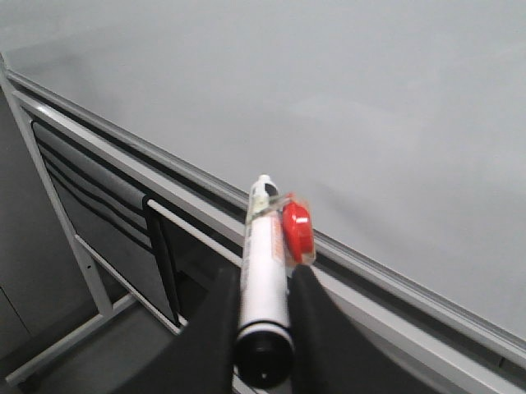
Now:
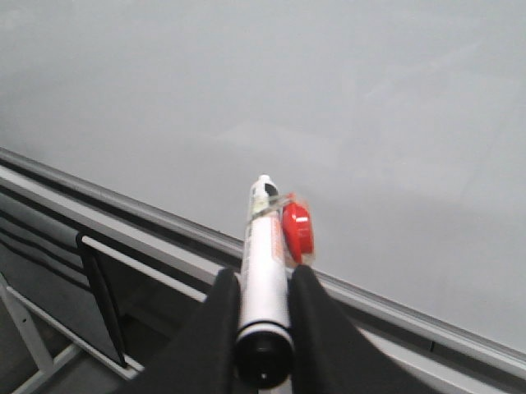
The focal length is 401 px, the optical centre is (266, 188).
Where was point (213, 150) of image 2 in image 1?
[293, 129]
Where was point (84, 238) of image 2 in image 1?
[149, 201]
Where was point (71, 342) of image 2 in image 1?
[130, 292]
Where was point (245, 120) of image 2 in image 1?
[336, 99]
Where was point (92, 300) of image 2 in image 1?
[153, 260]
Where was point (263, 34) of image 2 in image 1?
out of view
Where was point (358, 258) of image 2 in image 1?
[454, 269]
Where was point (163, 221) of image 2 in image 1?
[231, 197]
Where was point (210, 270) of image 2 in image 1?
hidden
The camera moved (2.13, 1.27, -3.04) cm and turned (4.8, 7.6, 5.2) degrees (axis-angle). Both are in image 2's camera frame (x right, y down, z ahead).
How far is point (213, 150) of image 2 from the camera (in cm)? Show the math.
Same point in image 1: (293, 129)
Lens distortion: small
With the camera's turn undone = (293, 129) rotated by (-4.8, -7.6, -5.2) degrees = (236, 163)
Parallax in x = 236 - 213 = 23 px
Pixels from centre = 236 - 266 = -30 px
Depth = (focal length × move right - pixels from centre × move ahead) / parallax = (401 × 2.13 - (-30) × (-3.04)) / 23 = (854.13 - 91.2) / 23 = 762.93 / 23 = 33.2 cm
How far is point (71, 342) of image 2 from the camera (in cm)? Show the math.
Same point in image 1: (130, 292)
Lens distortion: small
With the camera's turn undone = (130, 292) rotated by (-4.8, -7.6, -5.2) degrees = (75, 351)
Parallax in y = 351 - 342 = 9 px, too small to triangulate
Depth ≈ 117.5 cm
